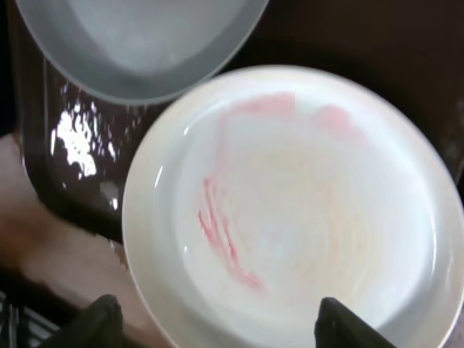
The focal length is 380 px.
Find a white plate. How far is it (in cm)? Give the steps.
Location: (294, 207)
Edge pixels: (128, 259), (455, 192)
Size in the image = sqrt((455 - 128)**2 + (259 - 192)**2) = 334 px
True size ~ 19.7 cm
Distance = focal length * true size / size in the image = 380 * 19.7 / 334 = 22.4 cm
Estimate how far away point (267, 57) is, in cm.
20.8
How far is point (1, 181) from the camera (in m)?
0.345
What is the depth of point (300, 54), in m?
0.200
